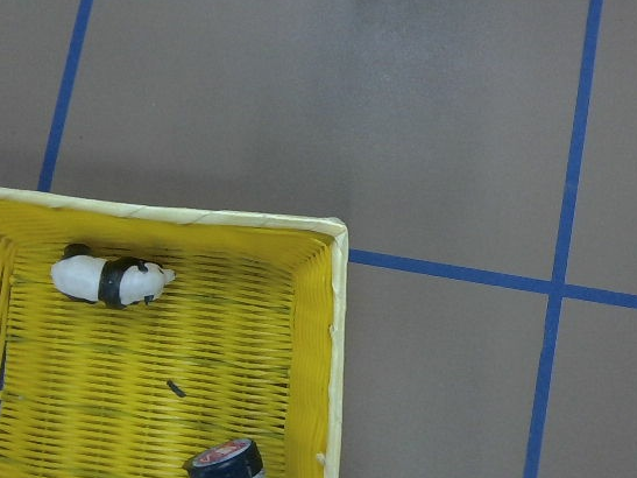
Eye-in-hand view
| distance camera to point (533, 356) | 39.7 centimetres |
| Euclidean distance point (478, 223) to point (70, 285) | 29.5 centimetres |
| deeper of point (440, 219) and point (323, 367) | point (440, 219) |
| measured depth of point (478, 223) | 40.7 centimetres |
